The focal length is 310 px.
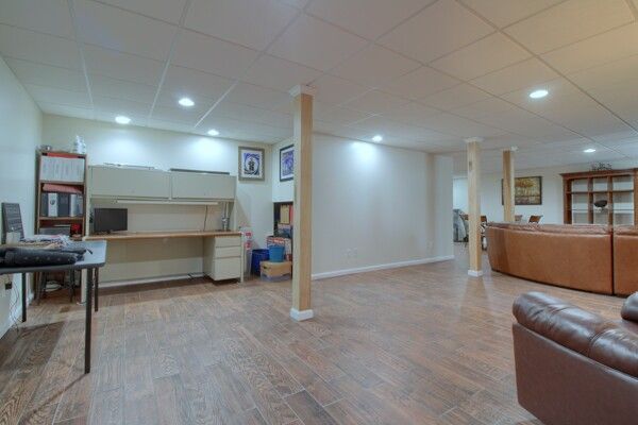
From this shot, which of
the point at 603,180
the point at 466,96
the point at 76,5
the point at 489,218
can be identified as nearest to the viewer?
the point at 76,5

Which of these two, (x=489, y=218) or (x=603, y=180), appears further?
(x=489, y=218)

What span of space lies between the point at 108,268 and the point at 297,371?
3.75 meters

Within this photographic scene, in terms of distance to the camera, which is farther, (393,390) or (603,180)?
(603,180)

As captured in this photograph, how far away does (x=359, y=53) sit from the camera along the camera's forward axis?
2549mm

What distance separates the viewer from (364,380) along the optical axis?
208 centimetres

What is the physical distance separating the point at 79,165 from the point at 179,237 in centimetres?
156

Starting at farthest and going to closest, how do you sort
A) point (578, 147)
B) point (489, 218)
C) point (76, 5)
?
point (489, 218)
point (578, 147)
point (76, 5)

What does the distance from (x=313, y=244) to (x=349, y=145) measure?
6.18 ft

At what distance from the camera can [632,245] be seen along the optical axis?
3941 mm

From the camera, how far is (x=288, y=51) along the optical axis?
252 cm

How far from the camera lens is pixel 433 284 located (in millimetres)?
4742

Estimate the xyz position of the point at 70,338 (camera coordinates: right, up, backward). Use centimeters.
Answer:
(-218, -110, -273)

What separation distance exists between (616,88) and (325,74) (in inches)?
120

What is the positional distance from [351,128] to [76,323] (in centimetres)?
415

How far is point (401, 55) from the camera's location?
8.45ft

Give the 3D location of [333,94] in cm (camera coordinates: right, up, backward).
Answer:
(16, 131, -344)

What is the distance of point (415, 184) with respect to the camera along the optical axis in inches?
256

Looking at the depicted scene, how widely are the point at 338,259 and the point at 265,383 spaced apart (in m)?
3.38

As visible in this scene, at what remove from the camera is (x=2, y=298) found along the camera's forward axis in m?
2.70

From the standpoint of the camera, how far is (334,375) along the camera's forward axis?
2.14 meters

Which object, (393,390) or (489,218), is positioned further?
(489,218)

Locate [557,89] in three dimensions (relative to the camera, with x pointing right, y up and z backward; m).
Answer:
(2.50, 1.29, -3.27)
